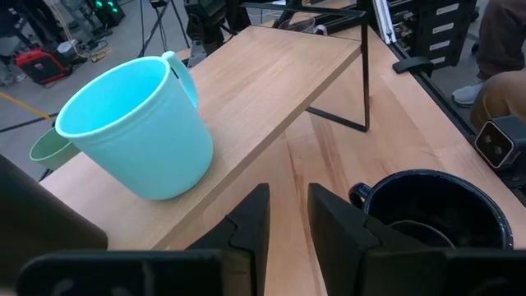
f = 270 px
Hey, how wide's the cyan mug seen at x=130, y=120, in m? 0.111 m.
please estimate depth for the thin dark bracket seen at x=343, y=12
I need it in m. 0.284 m.
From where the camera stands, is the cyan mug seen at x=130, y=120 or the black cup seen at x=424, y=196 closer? The cyan mug.
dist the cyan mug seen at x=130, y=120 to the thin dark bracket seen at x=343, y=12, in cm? 24.5 cm.
